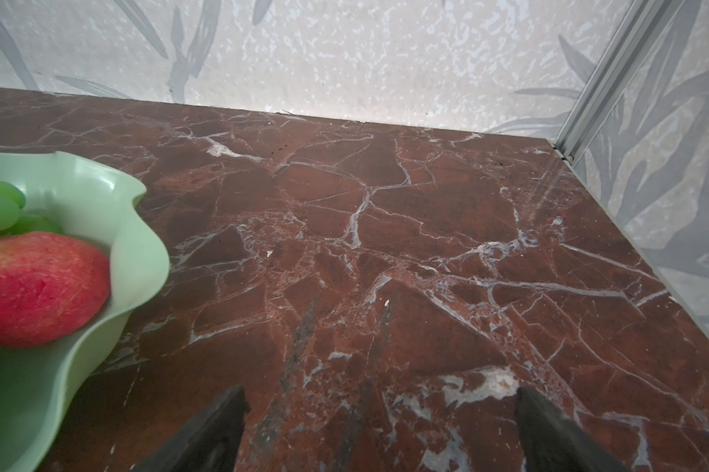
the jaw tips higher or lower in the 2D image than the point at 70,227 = lower
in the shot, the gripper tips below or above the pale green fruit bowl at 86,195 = below
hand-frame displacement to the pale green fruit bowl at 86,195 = 17.9 cm to the left, then 3.6 cm up, then 10.5 cm forward
